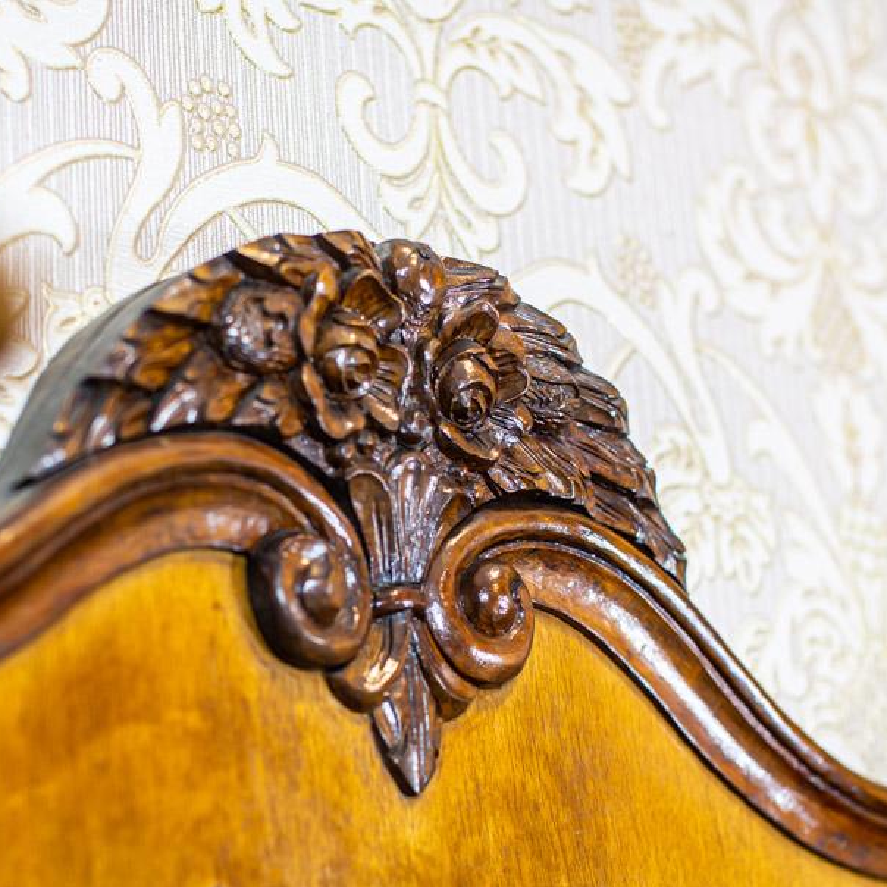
Question: How far away does the carved wooden crest located at <378, 439> sit from the point where this was shot (centimeters)?
Answer: About 109.4 centimetres

Question: The spot at pixel <529, 660> — depth (centimeters)?
Answer: About 115.2 centimetres

Question: what is distance of the spot at pixel <154, 511> to the camera
Measure in centimeters.
Answer: About 101.6 centimetres

Question: So how far away from us is the spot at pixel <281, 689> in this picture (centimeters)?
Answer: About 104.8 centimetres

Question: Guess how far the spot at pixel <162, 315> is from the lens. Measure in centimeters.
Answer: About 103.4 centimetres

